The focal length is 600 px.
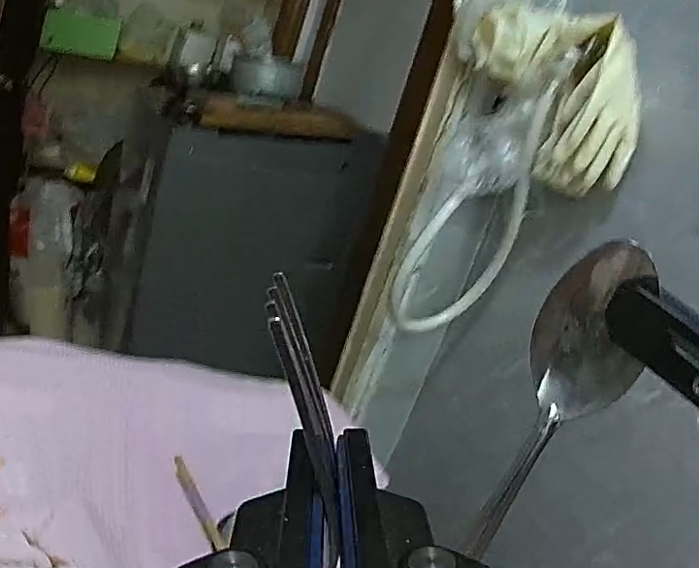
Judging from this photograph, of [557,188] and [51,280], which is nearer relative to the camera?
[557,188]

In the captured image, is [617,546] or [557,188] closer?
[617,546]

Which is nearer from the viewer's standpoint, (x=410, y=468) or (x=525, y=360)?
(x=525, y=360)

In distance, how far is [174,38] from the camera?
1802 millimetres

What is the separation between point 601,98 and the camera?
65.4 centimetres

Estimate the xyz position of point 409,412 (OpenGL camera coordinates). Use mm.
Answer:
(114, -241, -1104)

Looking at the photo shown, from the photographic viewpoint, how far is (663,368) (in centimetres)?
14.2

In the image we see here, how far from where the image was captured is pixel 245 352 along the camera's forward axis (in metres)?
1.36

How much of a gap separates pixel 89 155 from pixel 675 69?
1705 millimetres

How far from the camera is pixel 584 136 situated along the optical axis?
26.51 inches

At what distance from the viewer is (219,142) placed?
3.683 feet

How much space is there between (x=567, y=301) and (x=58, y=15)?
6.048 ft

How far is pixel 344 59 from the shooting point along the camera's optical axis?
1.66 m

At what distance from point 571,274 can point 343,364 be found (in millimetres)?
922

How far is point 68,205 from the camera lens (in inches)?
63.01

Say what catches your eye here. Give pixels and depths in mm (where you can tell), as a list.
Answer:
- spoon [578, 336]: 166 mm
- fork [301, 385]

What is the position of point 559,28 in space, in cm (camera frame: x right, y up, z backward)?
(27.9, 33.7, -70.3)

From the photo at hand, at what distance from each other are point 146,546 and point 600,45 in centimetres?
73.9
